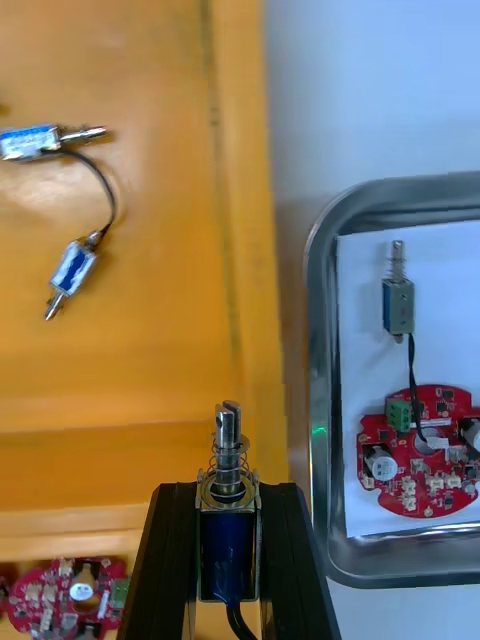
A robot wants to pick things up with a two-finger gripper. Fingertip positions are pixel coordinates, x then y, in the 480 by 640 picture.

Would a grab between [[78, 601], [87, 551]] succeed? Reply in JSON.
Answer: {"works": true}

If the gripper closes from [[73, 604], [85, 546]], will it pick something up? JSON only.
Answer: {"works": true}

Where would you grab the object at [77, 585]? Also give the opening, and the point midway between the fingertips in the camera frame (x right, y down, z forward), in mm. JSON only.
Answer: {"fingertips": [[78, 610], [92, 542]], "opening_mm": 61, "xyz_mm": [-100, 184, 268]}

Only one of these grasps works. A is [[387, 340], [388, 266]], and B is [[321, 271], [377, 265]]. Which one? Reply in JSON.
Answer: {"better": "A", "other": "misses"}

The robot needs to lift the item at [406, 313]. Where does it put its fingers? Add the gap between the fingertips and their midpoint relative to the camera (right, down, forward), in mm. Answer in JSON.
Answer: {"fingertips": [[362, 306], [424, 301]], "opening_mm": 37, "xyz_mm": [94, -4, 225]}

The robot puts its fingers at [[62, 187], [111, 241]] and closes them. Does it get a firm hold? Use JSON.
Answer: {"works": false, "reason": "slips"}

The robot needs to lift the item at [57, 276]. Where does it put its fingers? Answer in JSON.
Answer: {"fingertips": [[54, 240], [114, 277]]}

